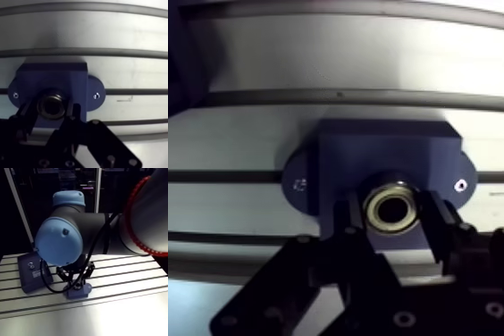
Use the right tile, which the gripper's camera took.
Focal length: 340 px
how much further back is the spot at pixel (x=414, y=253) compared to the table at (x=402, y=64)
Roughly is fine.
The gap is 61 mm.
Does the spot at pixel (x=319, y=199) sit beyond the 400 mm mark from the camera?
no
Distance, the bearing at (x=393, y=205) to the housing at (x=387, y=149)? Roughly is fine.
Straight line: 30 mm.
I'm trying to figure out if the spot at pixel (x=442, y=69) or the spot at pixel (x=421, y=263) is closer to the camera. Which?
The spot at pixel (x=442, y=69), it seems.
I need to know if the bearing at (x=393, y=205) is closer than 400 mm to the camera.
yes
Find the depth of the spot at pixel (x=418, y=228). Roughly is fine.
The camera is 193 mm from the spot at pixel (x=418, y=228).
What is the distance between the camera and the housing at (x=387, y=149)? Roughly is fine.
Maybe 173 mm.
